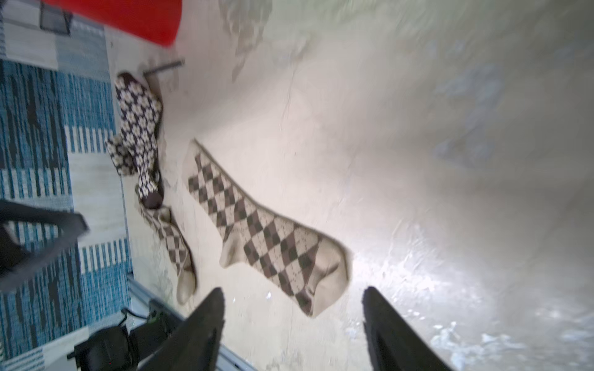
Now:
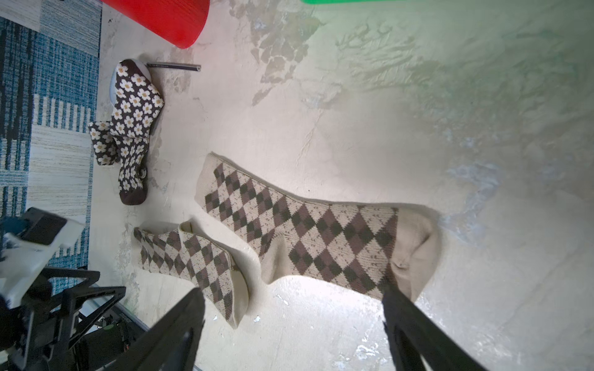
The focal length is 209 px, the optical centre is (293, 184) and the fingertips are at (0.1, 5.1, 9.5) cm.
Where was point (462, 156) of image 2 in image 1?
[452, 67]
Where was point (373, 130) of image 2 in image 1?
[349, 69]
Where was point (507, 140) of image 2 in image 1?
[507, 27]
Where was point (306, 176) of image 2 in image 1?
[290, 140]
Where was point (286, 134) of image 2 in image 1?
[266, 101]
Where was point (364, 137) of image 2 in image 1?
[340, 81]
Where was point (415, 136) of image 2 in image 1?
[394, 61]
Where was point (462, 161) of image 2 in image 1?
[453, 72]
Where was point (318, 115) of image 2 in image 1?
[293, 71]
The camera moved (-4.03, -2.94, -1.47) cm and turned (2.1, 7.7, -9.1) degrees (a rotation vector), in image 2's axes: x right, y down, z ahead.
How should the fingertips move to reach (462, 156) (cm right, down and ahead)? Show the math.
Match in image 1: (452, 67)
Lens distortion: small, but non-square pixels can throw off triangulation
Depth by eye ≈ 16.5 cm
Right of the camera ≈ 13.4 cm
Down from the camera ≈ -2.0 cm
From the fingertips = (right, down, depth) - fingertips = (13.4, -2.0, 16.5) - (0.1, 5.1, 9.5) = (13.3, -7.1, 7.0) cm
Would the fingertips close on that exact spot? no
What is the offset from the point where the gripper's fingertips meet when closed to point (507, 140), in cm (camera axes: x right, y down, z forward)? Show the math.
Match in image 1: (507, 27)
Lens distortion: small, but non-square pixels can throw off triangulation
Depth by eye ≈ 15.2 cm
Right of the camera ≈ 15.7 cm
Down from the camera ≈ -3.0 cm
From the fingertips = (right, down, depth) - fingertips = (15.7, -3.0, 15.2) - (0.1, 5.1, 9.5) = (15.6, -8.1, 5.7) cm
Would the fingertips close on that exact spot? no
